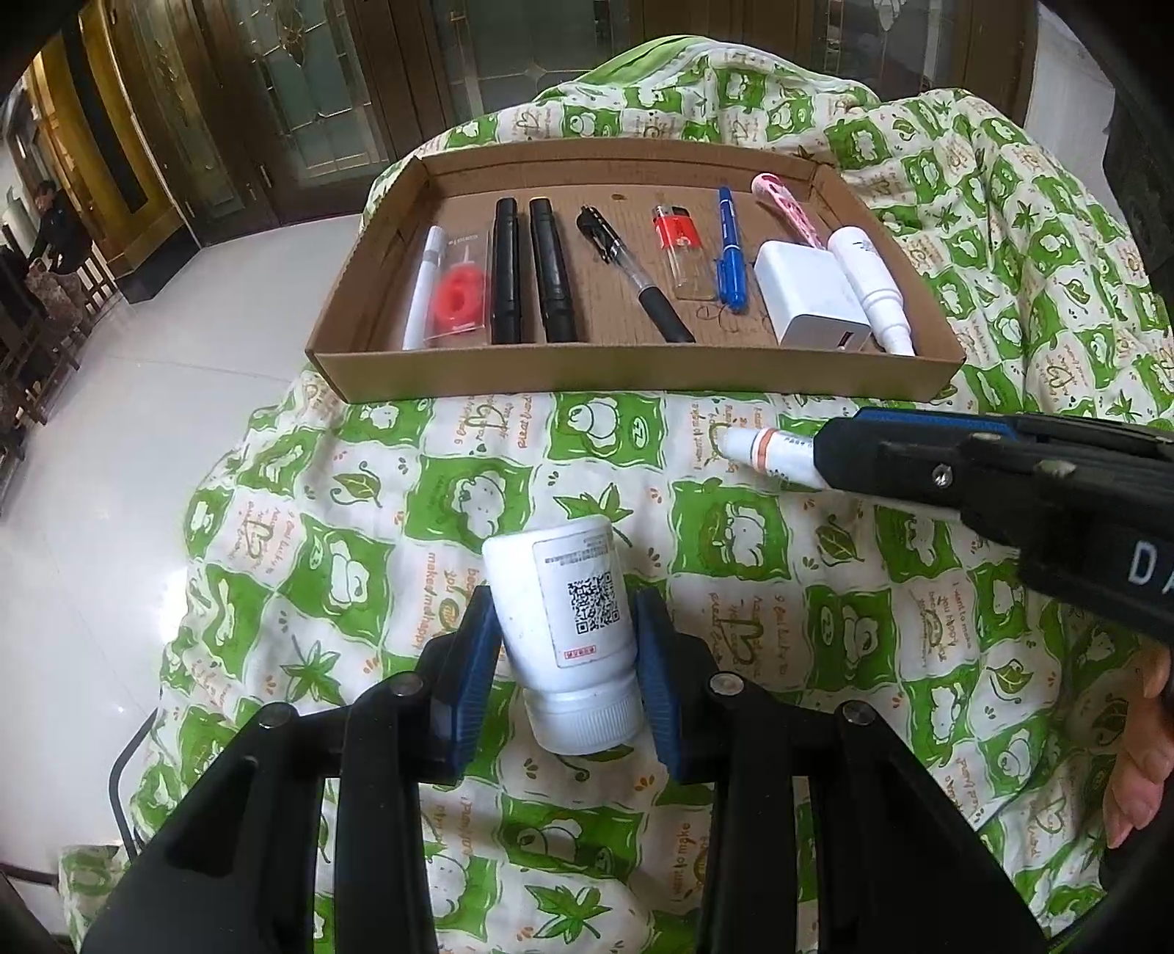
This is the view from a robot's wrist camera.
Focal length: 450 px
1. Reading the picture as a north-up map, is the blue pen seen at (731, 269) further north than the white bottle seen at (556, 584)?
yes
2. Ranked by vertical place in the image, with rank 1 nearest the top edge, which of the black pen seen at (596, 230) or the white bottle seen at (556, 584) has the higher-numbered rank?
the white bottle
